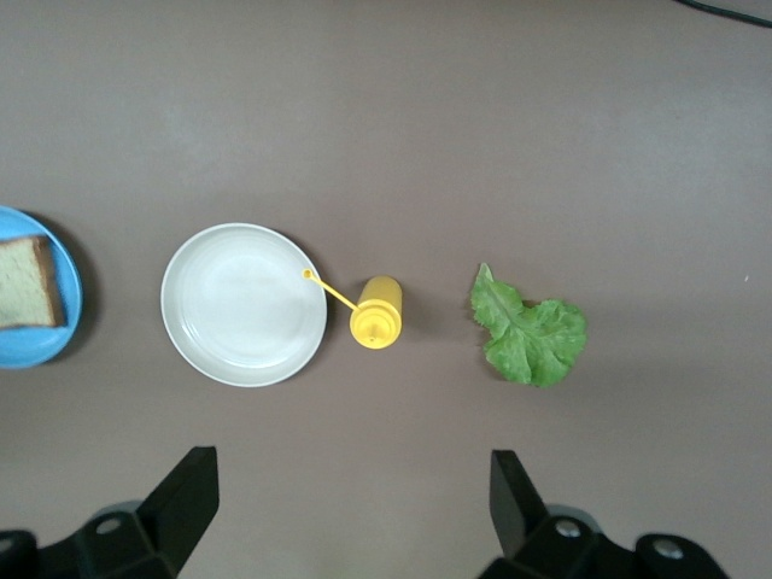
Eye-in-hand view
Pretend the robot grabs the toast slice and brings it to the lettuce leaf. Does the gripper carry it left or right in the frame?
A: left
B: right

B: right

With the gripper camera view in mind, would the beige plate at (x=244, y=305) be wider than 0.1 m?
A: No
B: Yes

B: Yes

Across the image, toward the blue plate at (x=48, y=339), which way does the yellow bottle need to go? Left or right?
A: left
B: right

A: left

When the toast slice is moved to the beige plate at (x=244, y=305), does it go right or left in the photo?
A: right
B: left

A: right

